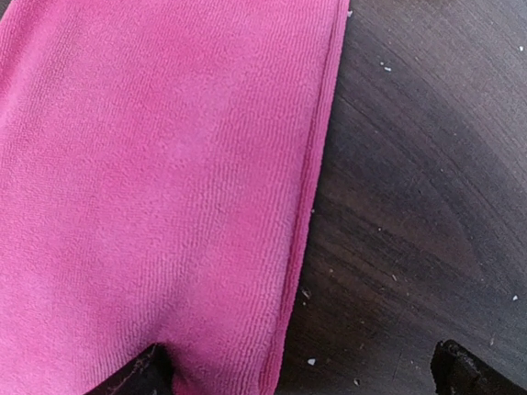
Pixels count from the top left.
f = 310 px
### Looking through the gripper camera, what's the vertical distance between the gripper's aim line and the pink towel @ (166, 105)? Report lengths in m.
up: 0.078

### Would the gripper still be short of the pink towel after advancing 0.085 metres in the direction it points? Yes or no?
no

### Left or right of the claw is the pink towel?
left

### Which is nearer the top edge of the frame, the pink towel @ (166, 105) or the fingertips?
the pink towel @ (166, 105)

